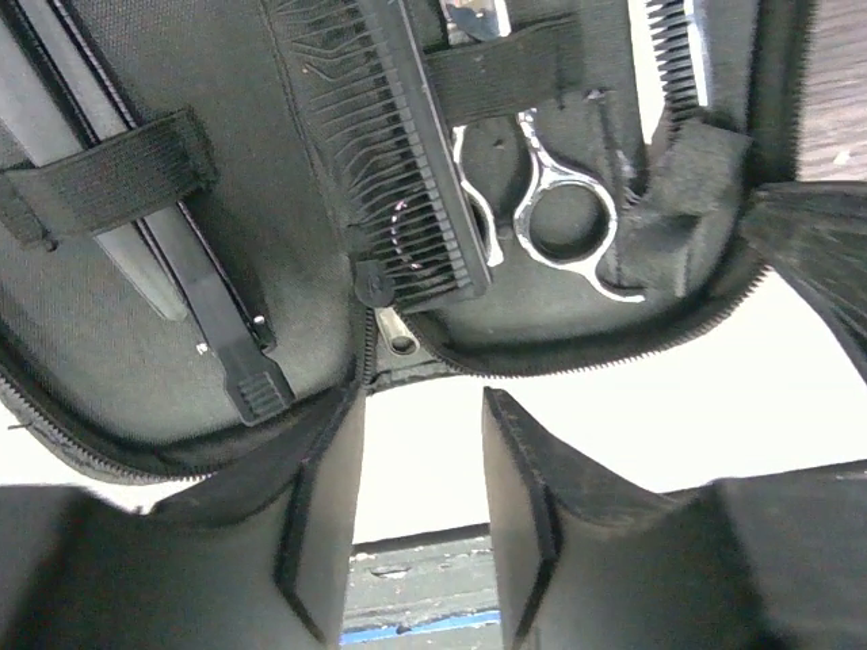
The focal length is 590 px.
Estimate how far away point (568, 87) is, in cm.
12.9
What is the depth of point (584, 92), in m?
0.13
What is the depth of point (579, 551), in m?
0.05
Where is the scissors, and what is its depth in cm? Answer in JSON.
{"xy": [472, 30], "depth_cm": 11.9}
